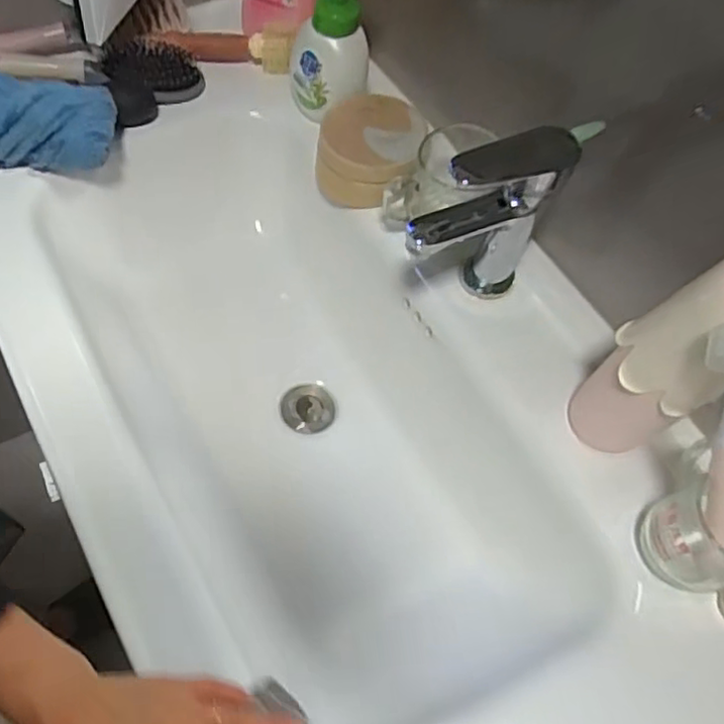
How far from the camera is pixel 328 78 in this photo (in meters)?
0.702

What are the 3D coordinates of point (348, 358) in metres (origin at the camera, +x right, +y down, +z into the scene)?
(-0.022, 0.001, 0.690)

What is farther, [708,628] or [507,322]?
[507,322]

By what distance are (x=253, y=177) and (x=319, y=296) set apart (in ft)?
0.519

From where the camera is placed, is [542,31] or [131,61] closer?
[131,61]

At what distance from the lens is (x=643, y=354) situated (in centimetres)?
49.1

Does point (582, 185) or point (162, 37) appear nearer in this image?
point (582, 185)

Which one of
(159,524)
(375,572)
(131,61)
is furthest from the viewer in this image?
(131,61)

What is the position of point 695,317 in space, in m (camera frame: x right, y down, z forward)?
(0.205, -0.022, 0.461)

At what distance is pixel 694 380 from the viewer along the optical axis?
1.524 feet

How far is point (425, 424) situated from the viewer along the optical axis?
0.667 meters

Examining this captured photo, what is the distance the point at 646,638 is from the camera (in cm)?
49.4

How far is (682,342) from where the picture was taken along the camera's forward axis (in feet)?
1.518

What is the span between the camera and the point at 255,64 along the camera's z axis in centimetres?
75.3

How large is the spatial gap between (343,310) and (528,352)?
0.631ft

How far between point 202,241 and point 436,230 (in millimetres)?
297

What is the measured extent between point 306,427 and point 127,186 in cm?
33.3

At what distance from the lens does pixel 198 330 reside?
2.263ft

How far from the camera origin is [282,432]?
67.1 cm

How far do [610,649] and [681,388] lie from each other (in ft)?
0.655

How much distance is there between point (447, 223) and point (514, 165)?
0.060m

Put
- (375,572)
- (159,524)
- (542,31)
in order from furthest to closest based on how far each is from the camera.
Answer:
(542,31) → (375,572) → (159,524)

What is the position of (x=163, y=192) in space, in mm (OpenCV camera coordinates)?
(-230, -187, 697)
